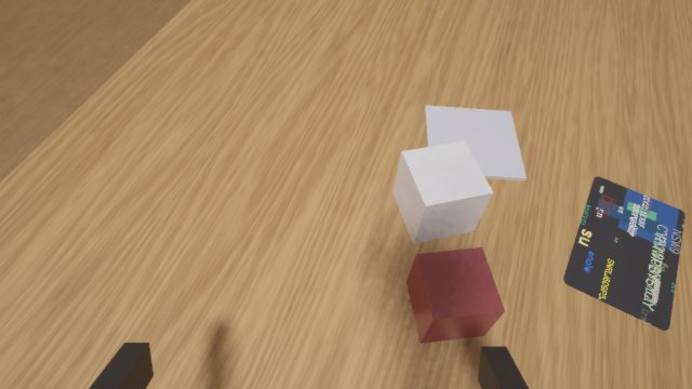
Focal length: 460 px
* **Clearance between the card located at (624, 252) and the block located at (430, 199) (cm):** 5.2
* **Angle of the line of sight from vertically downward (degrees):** 37
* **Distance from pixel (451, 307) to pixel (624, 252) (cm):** 12.6
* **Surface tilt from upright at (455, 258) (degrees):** 90
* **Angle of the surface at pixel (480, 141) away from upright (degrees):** 90
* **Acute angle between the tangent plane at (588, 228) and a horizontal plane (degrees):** 0
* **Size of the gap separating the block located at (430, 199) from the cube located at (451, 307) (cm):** 2.3
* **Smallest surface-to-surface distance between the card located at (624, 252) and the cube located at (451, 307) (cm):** 5.3
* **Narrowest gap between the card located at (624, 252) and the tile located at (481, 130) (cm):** 3.7
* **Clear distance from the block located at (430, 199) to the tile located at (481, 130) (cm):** 0.5
